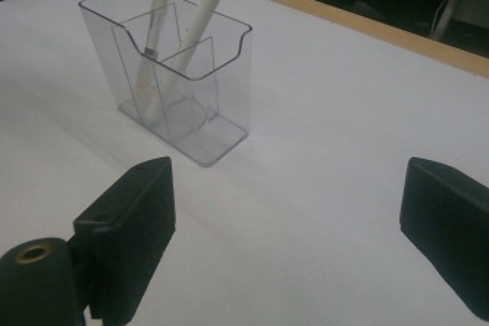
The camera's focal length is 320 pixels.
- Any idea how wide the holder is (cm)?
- 13.5 cm
